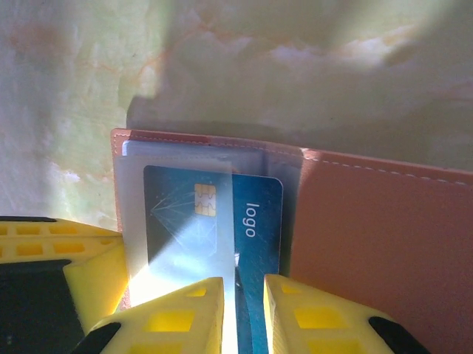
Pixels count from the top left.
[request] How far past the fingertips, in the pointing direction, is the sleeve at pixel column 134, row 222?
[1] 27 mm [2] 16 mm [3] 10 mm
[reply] 1
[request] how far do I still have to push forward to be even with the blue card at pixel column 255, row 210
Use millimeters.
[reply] 9 mm.
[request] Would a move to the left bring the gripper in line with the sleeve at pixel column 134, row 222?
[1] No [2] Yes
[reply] 2
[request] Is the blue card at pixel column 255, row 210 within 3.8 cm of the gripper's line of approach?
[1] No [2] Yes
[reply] 2
